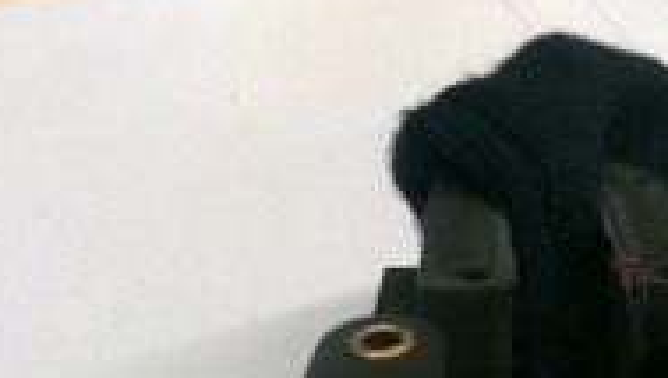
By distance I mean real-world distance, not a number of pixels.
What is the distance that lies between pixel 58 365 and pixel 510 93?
0.447 feet

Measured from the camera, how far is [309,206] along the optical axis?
0.231m

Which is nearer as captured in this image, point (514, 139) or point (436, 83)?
point (514, 139)

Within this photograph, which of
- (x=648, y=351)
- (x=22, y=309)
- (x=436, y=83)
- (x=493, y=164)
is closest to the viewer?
(x=648, y=351)

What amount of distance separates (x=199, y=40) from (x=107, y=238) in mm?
92

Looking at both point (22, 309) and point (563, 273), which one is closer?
point (563, 273)

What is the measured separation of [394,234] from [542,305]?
0.122m

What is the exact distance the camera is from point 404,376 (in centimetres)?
7.2

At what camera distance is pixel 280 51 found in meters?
0.284

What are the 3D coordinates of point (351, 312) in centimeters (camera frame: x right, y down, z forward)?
(0.5, 3.2, 20.3)

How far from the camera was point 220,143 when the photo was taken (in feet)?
0.830

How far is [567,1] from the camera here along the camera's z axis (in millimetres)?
296

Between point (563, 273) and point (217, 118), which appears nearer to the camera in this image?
point (563, 273)

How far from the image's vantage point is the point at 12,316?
0.702 ft

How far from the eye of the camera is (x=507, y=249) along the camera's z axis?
93 millimetres

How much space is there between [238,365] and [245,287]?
0.024 m

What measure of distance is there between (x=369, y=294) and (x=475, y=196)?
0.101 meters

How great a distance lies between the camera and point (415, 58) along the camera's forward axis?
277 millimetres

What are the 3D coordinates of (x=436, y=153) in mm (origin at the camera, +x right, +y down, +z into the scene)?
(16, -6, 121)

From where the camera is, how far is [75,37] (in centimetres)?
29.7

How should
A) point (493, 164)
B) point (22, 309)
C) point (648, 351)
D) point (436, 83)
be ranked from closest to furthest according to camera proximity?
point (648, 351) → point (493, 164) → point (22, 309) → point (436, 83)

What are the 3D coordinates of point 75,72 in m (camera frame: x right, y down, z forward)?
(-0.082, -0.037, 0.283)

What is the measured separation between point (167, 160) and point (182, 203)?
0.019 meters
